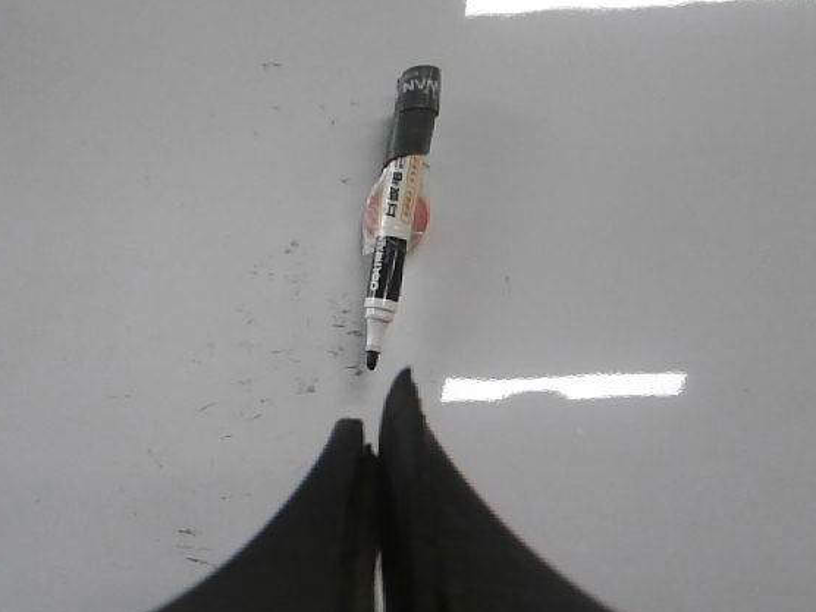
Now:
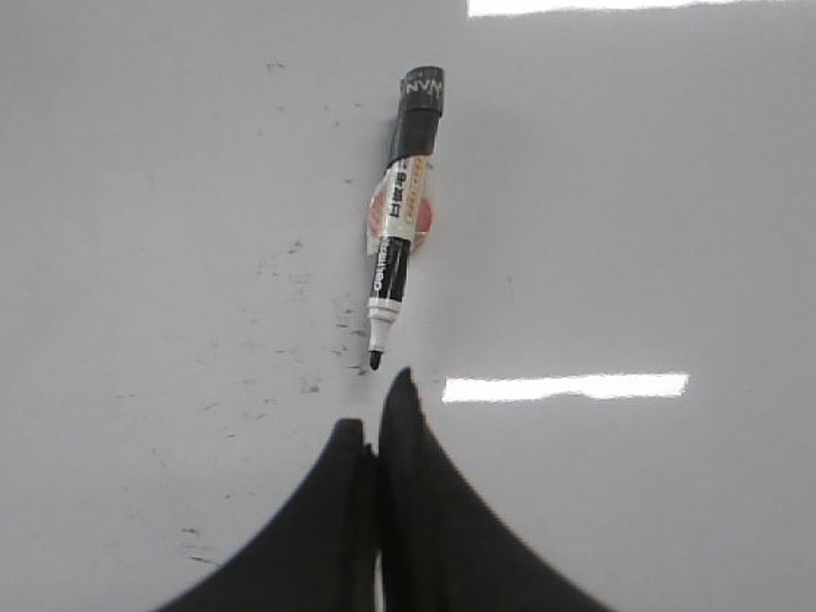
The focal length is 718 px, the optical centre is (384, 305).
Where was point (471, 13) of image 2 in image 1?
[468, 13]
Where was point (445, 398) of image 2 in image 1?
[443, 398]
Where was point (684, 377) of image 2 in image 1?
[682, 377]
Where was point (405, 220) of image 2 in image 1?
[402, 220]
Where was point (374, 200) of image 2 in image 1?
[371, 200]
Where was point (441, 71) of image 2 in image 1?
[437, 70]
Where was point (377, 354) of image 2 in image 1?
[374, 354]
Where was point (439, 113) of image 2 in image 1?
[435, 112]
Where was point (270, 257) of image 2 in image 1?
[267, 257]
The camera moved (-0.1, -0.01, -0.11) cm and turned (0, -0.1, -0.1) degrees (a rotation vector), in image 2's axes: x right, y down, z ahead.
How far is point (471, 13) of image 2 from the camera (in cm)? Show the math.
Same point in image 1: (468, 13)
Lens distortion: small
Without the rotation = (468, 13) rotated by (0, 0.1, 0.1) degrees = (470, 13)
Disparity in x = 470 - 471 = -1 px, too small to triangulate
Estimated depth ~ 36.8 cm
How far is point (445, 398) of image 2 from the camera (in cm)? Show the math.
Same point in image 1: (443, 398)
Lens distortion: small
Without the rotation = (443, 398) rotated by (0, 0.1, 0.1) degrees = (444, 398)
Disparity in x = 444 - 445 = -1 px, too small to triangulate
Estimated depth ~ 33.1 cm
